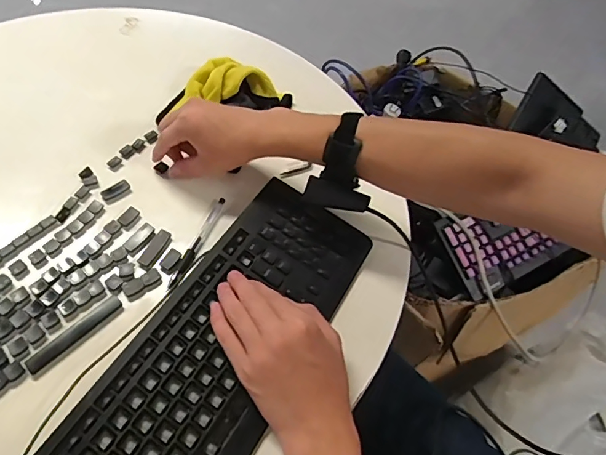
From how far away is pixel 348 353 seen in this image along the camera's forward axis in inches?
19.05

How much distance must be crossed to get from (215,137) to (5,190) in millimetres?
276

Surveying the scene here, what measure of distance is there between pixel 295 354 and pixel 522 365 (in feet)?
2.853

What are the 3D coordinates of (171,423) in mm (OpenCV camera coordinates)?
(-115, 170, 401)

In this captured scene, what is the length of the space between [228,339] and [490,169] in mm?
281

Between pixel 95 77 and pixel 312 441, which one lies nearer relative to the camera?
pixel 312 441

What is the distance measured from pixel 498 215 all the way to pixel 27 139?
22.45 inches

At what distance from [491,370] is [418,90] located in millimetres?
686

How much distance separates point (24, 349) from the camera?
415 millimetres

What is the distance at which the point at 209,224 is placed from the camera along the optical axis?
0.530m

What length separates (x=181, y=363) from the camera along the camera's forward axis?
1.404 feet

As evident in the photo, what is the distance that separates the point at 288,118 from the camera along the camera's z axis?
50.0 centimetres

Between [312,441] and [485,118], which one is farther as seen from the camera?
[485,118]

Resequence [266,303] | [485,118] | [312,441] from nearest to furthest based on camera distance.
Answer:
[312,441]
[266,303]
[485,118]

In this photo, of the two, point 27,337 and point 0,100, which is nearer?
point 27,337

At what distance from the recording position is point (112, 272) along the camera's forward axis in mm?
469

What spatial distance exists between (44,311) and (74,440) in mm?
129

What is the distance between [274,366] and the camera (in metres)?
0.396

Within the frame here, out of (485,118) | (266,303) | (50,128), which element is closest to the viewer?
(266,303)

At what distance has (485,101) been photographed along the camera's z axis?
114.7cm

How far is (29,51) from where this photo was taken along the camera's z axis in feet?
2.126

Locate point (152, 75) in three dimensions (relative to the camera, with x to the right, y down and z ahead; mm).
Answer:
(-234, -236, 667)

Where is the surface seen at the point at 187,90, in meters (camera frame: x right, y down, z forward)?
(-0.167, -0.200, 0.632)
